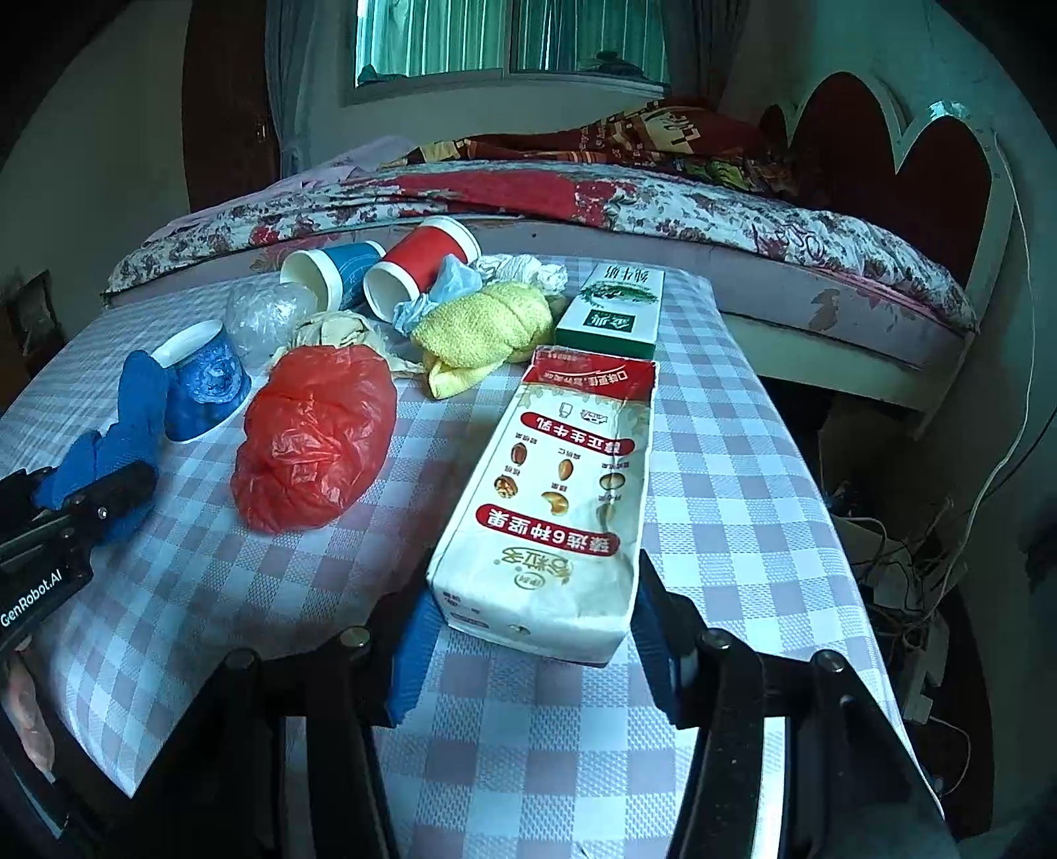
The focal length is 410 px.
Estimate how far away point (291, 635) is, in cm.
11.6
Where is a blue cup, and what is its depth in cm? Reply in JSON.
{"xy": [211, 386], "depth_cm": 19.1}
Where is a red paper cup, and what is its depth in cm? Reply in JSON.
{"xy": [405, 273], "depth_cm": 26.1}
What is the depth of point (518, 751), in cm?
9.4
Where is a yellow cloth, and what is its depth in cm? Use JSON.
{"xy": [475, 332], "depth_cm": 20.3}
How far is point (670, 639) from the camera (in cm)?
7.4
